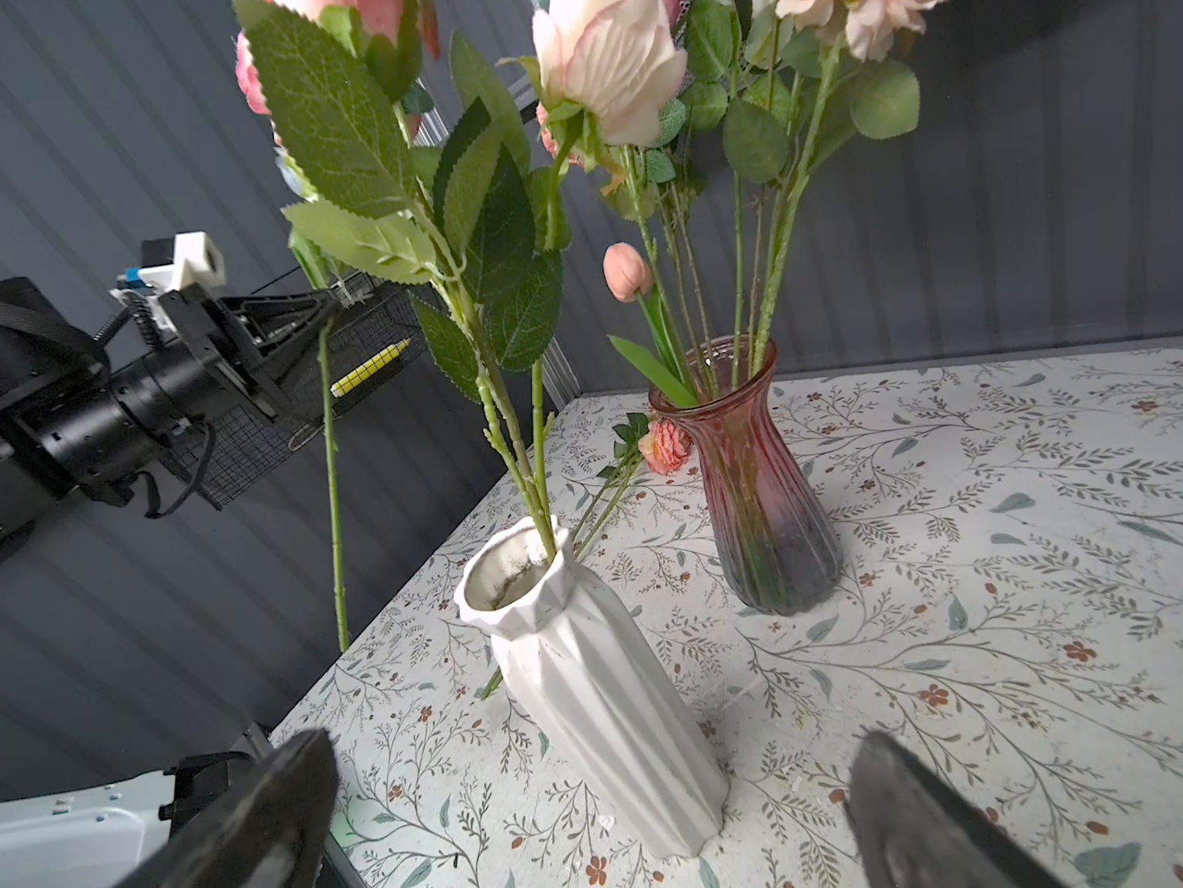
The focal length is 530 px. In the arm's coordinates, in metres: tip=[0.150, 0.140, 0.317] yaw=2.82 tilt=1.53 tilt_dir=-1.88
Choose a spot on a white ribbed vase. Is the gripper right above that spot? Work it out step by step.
White ribbed vase: pixel (593, 678)
Where the gripper would land: below the picture
Offset right in the picture: about -0.059 m
Offset up in the picture: about 0.133 m
Picture right, in the arm's axes = (cos(yaw), sin(yaw)) = (cos(2.82), sin(2.82)) = (-0.949, 0.316)
Picture up, in the arm's axes = (-sin(yaw), cos(yaw)) = (-0.316, -0.949)
Move = offset right * picture right + offset up * picture up = -0.059 * (-0.949, 0.316) + 0.133 * (-0.316, -0.949) = (0.014, -0.145) m
New position = tip + move = (0.150, 0.140) + (0.014, -0.145) = (0.164, -0.005) m
Distance to move = sqrt(0.014^2 + (-0.145)^2) = 0.146 m
Lined up (within 0.02 m)? 0.146 >= 0.02, so no
